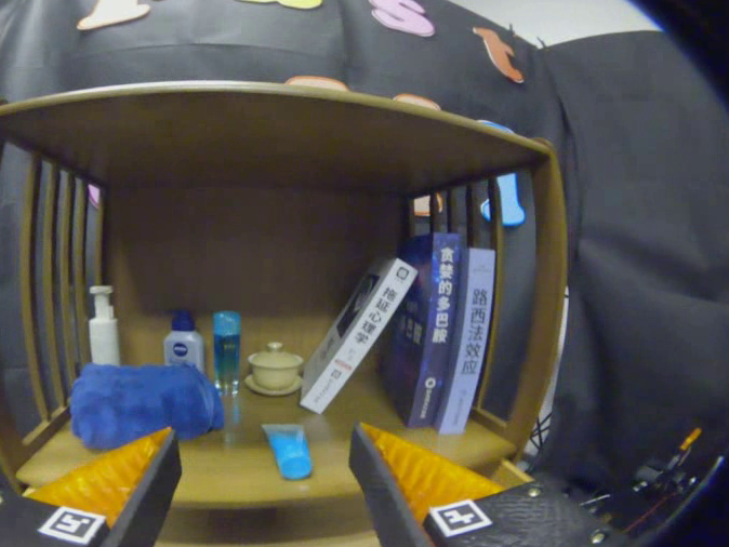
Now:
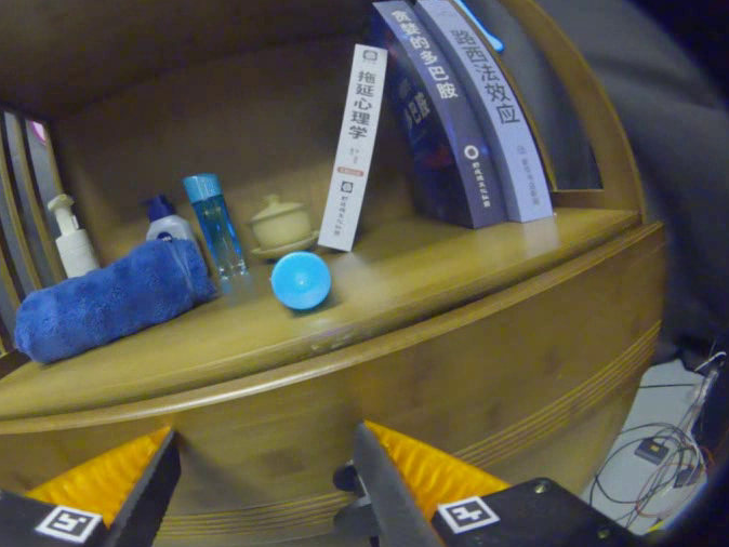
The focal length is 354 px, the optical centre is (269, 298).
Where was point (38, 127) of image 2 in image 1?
[96, 192]
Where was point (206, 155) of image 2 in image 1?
[231, 276]
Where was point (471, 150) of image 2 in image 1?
[430, 381]
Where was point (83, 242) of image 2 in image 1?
[113, 332]
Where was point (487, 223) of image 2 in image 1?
[417, 425]
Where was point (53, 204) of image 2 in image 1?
[97, 291]
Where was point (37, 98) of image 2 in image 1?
[101, 168]
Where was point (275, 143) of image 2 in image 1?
[292, 288]
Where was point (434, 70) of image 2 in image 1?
[440, 317]
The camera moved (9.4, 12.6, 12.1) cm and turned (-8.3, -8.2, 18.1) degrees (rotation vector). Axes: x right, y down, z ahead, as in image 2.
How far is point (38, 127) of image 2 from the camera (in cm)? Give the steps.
Same point in image 1: (96, 192)
Lens distortion: too large to triangulate
Depth ≈ 40.7 cm
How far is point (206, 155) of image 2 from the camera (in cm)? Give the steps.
Same point in image 1: (231, 276)
Lens distortion: too large to triangulate
Depth ≈ 46.6 cm
